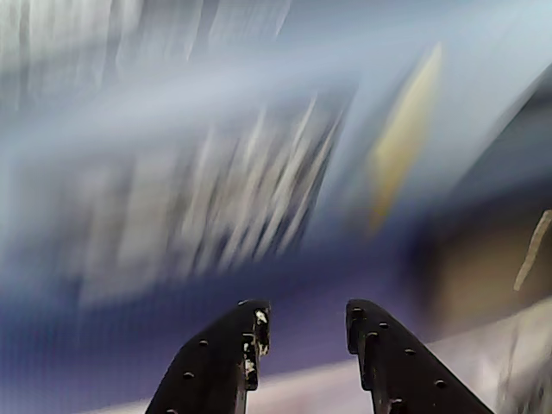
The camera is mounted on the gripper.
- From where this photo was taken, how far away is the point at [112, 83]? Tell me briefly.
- Somewhere near 17.4 centimetres.
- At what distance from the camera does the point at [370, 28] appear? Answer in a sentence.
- I'd estimate 19.4 centimetres.
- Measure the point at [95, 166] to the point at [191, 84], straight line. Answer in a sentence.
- It's about 4.3 centimetres.
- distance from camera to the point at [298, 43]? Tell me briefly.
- 18.8 centimetres from the camera.
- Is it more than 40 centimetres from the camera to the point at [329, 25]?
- nope
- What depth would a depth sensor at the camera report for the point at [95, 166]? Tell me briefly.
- Around 18.7 centimetres.
